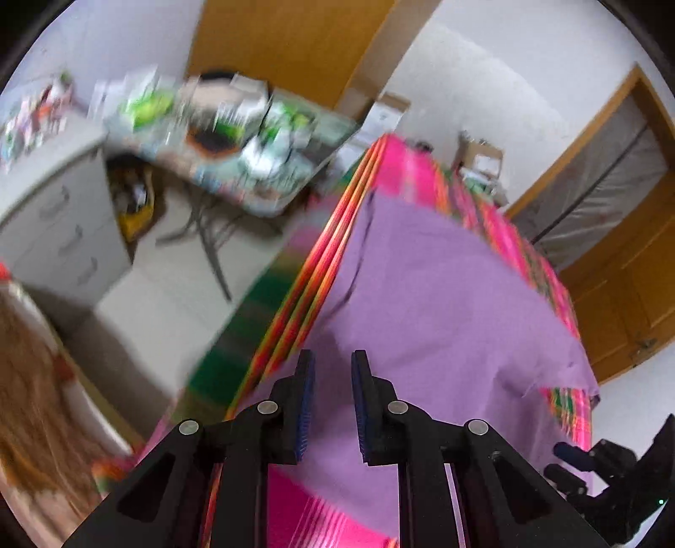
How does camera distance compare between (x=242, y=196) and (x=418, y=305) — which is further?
(x=242, y=196)

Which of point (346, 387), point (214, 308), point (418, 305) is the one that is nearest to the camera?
point (346, 387)

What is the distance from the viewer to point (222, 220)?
101.5 cm

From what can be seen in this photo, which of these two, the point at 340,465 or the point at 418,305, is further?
the point at 418,305

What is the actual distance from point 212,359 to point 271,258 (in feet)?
2.987

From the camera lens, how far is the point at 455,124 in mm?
1031

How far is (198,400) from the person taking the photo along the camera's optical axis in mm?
133

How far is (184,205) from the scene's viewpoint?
970mm

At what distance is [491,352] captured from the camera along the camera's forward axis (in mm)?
246

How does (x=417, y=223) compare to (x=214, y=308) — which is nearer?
(x=417, y=223)

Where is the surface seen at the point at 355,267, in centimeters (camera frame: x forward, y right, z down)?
(23.0, 1.8, -1.6)

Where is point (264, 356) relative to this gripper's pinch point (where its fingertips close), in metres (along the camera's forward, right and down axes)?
(0.033, -0.047, 0.012)

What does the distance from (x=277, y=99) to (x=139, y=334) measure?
0.896 m

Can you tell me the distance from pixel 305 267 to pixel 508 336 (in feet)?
0.892

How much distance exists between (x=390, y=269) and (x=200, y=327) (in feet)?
2.432

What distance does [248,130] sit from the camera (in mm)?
454

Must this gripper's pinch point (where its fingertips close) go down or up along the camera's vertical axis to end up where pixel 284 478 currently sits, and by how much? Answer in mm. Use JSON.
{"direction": "down", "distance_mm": 88}

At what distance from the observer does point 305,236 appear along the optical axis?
234mm

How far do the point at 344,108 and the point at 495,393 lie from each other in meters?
1.011

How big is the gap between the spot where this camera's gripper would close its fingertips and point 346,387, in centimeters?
5.5

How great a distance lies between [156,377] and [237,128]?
729mm

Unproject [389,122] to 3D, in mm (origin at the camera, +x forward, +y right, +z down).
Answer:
(1061, 267, -806)

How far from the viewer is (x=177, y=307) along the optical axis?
0.762 metres

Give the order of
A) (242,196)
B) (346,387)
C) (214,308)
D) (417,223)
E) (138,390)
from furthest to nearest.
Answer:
(214,308) → (138,390) → (242,196) → (417,223) → (346,387)

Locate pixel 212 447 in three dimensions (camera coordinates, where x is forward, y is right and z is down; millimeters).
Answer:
(61, -37, 49)

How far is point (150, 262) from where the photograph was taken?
0.788 m

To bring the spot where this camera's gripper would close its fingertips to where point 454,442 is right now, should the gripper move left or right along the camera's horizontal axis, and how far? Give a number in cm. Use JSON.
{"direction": "right", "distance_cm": 3.7}
